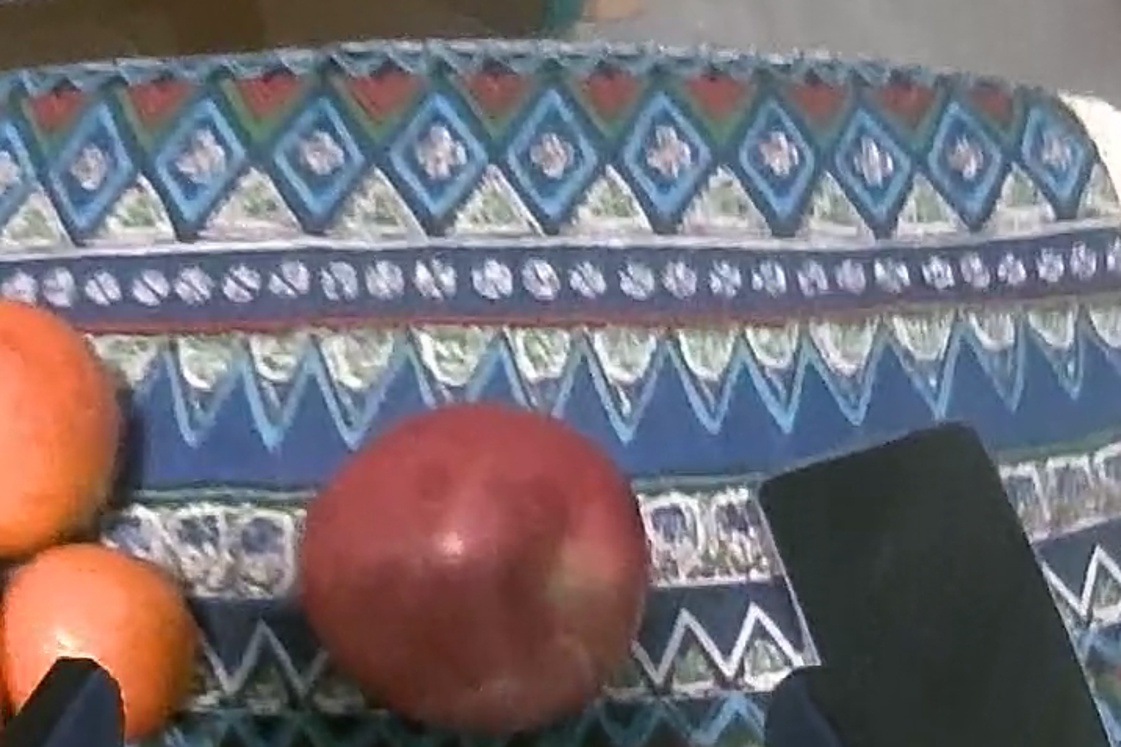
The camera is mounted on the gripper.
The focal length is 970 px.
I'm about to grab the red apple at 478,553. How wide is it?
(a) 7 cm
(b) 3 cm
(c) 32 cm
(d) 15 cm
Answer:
a
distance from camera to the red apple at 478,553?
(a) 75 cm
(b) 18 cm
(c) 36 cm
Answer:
b
